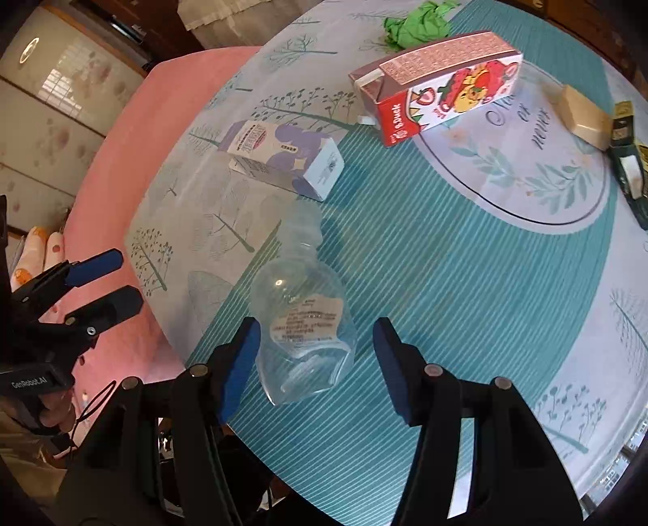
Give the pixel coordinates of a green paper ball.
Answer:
(412,24)

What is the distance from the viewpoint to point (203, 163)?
246 millimetres

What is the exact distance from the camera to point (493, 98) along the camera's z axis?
132 millimetres

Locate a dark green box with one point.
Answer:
(627, 161)

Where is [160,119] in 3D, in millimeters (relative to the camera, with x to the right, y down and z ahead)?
(-559, -482, 664)

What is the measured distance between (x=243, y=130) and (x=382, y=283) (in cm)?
15.7

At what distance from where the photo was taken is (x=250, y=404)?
16.3cm

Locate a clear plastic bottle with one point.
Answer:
(304, 323)

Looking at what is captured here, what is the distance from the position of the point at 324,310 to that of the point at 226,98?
0.994 feet

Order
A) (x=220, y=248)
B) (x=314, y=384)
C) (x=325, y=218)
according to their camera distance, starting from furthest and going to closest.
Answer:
1. (x=220, y=248)
2. (x=325, y=218)
3. (x=314, y=384)

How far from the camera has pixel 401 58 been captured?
0.117m

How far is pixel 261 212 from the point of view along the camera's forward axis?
0.641 feet

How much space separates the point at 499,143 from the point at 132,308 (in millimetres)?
263

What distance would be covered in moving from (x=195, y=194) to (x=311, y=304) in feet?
0.625

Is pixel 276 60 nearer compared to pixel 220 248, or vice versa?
pixel 220 248

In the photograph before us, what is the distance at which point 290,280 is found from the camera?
14.0 cm

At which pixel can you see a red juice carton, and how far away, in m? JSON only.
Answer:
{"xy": [438, 89], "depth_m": 0.117}

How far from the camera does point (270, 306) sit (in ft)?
0.456

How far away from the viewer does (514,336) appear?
108mm

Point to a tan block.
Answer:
(583, 117)

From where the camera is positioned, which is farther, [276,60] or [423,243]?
[276,60]

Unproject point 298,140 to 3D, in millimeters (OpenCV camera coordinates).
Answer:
(-12, -76, 154)
